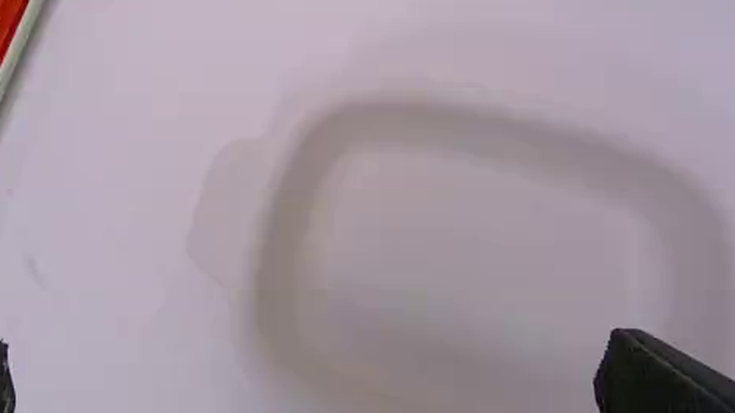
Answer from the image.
The dish near (493, 116) sits 22 cm from the gripper's fingertips.
